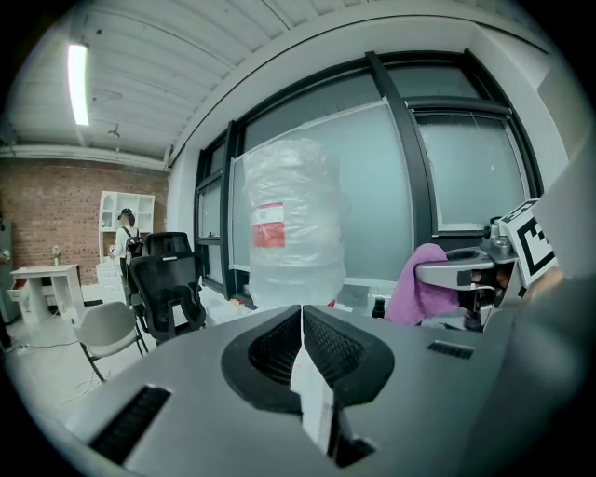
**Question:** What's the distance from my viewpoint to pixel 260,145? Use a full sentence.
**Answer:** The depth of pixel 260,145 is 4 feet.

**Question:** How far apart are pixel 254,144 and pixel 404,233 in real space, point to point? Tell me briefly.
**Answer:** Straight-line distance, pixel 254,144 to pixel 404,233: 5 feet.

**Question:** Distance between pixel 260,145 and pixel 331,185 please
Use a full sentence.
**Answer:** distance from pixel 260,145 to pixel 331,185 is roughly 4 feet

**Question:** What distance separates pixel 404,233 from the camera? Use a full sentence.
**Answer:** Pixel 404,233 has a depth from the camera of 2 feet.

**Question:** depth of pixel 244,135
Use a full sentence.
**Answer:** Looking through the camera, pixel 244,135 is about 5 feet away.

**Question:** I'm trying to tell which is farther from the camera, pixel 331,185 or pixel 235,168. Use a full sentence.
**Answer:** Comparing pixel 331,185 with pixel 235,168, the object at greater depth is pixel 235,168.

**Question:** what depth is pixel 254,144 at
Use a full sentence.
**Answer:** The z-distance from the camera to pixel 254,144 is 4 feet.

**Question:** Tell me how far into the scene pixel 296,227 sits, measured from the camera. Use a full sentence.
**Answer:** Pixel 296,227 sits 1 foot from the camera.

